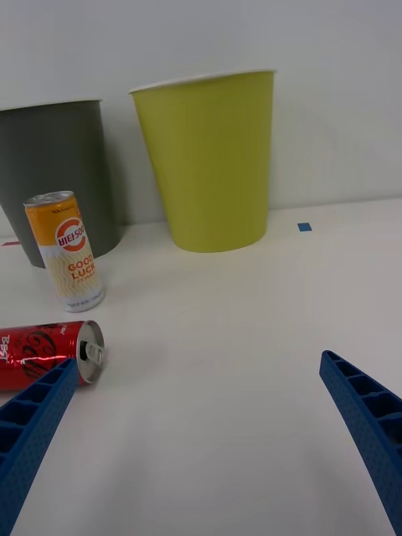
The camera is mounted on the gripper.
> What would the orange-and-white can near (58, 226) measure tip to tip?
Best guess, 13.8 cm.
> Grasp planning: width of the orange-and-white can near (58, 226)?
5.2 cm
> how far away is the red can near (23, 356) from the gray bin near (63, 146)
That's roughly 31.2 cm.
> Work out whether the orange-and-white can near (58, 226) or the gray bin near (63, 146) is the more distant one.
the gray bin
